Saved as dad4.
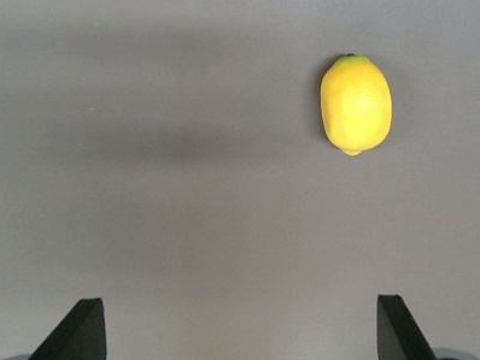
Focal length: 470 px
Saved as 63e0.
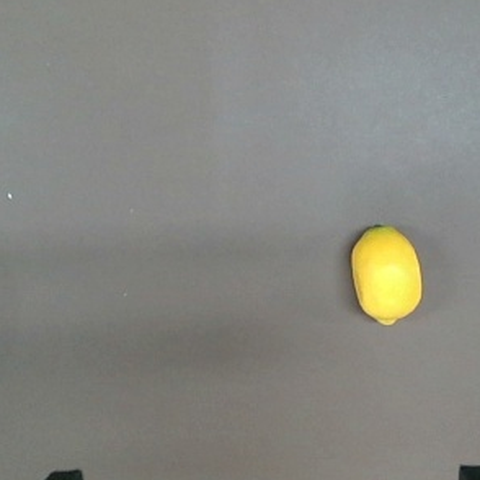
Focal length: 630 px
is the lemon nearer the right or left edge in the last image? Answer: right
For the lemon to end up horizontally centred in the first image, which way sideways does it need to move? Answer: left
